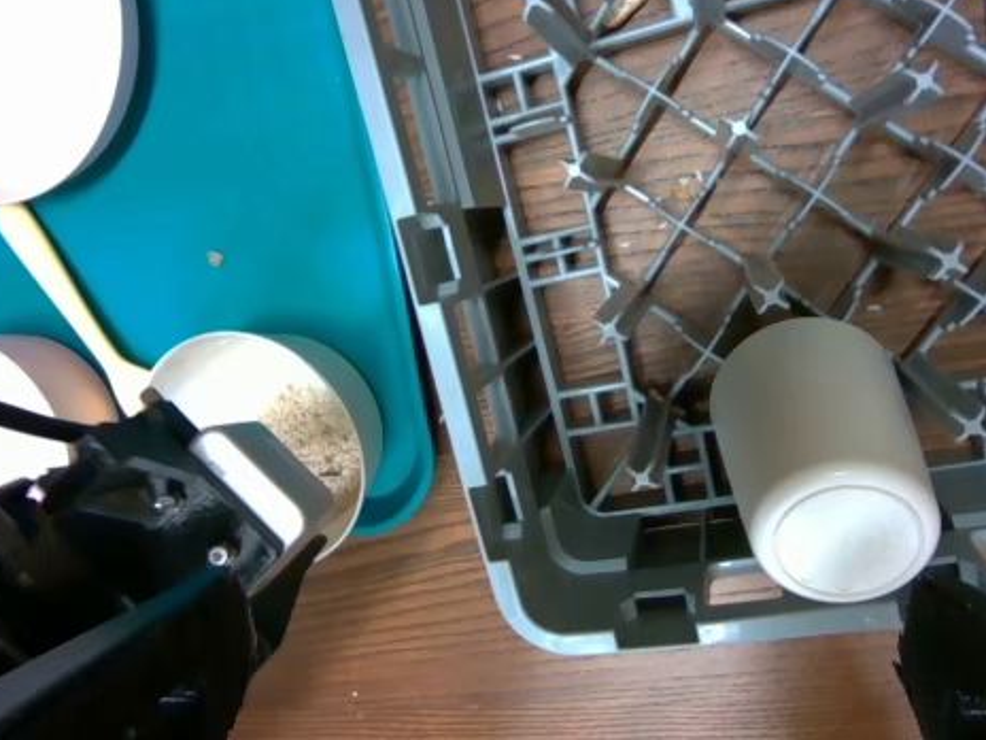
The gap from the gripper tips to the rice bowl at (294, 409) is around 291 mm.
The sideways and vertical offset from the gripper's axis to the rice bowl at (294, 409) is 144 mm left and 99 mm down.
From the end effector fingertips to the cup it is 132 mm.
